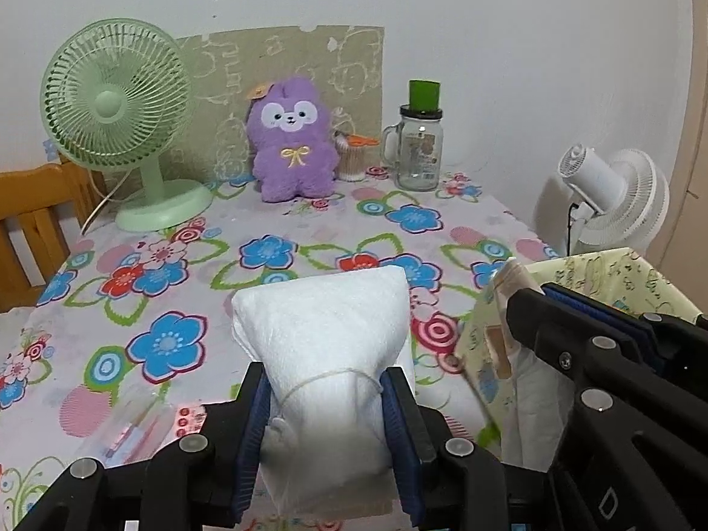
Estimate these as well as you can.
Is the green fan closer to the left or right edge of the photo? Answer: Left.
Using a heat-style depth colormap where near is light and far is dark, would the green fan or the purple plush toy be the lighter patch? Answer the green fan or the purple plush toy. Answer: The green fan.
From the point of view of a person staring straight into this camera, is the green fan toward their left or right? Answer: Right.
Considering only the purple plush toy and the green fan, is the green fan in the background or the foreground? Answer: The foreground.
